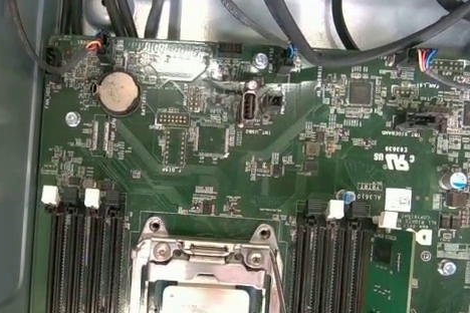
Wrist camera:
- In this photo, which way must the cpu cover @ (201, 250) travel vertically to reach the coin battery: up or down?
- up
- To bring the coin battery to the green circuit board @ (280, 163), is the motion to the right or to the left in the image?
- right
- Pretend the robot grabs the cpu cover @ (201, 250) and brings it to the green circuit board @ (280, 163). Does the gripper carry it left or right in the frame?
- right
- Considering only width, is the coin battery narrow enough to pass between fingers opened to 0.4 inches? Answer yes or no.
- no
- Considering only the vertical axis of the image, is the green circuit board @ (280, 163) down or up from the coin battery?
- down
